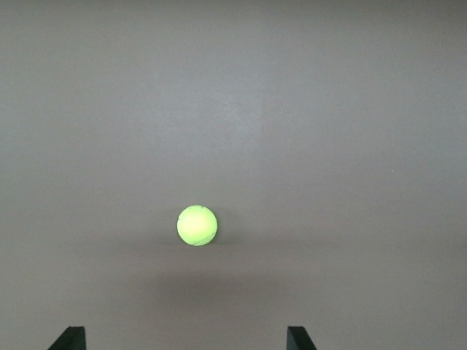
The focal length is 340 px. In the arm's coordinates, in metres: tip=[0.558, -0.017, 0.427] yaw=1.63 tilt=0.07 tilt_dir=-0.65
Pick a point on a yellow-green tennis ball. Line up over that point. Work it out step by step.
Yellow-green tennis ball: at (197, 225)
Where the gripper would land: (214, 204)
Offset right in the image ~ -0.025 m
Offset up in the image ~ -0.026 m
Image right, in the arm's axes = (cos(yaw), sin(yaw)) = (cos(1.63), sin(1.63)) = (-0.059, 0.998)
Image up, in the arm's axes = (-sin(yaw), cos(yaw)) = (-0.998, -0.059)
Move = offset right * image right + offset up * image up = -0.025 * (-0.059, 0.998) + (-0.026) * (-0.998, -0.059) = (0.027, -0.023) m
New position = tip + move = (0.558, -0.017) + (0.027, -0.023) = (0.585, -0.040) m
Length of the move = sqrt(0.027**2 + (-0.023)**2) = 0.035 m
Already lined up (within 0.02 m)? 0.035 >= 0.02, so no
